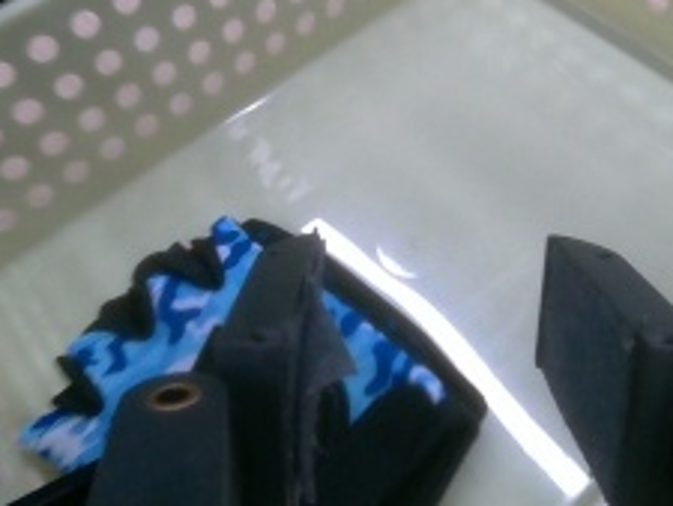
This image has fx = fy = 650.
Q1. How far away from the viewer does point (506, 10) sit?
A1. 27.3 centimetres

Q2. depth of point (372, 414)
A2. 17.7 centimetres

Q3. Point (486, 178) is it farther from camera than point (166, 366)?
A3. yep

Q4. Please tell me the depth of point (148, 28) as seen from the camera.
A4. 21.8 centimetres

Q5. How far is point (13, 121) from point (372, 414)?
A5. 14.5 centimetres

